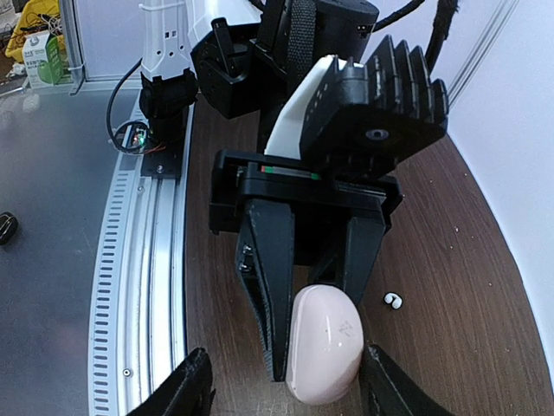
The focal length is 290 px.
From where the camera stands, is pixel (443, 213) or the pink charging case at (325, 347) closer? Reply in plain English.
The pink charging case at (325, 347) is closer to the camera.
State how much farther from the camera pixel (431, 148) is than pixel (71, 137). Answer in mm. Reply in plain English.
Approximately 231 millimetres.
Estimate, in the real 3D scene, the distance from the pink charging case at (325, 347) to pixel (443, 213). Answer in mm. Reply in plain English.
~568 millimetres
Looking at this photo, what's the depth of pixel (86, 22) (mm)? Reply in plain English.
The depth is 443 millimetres.
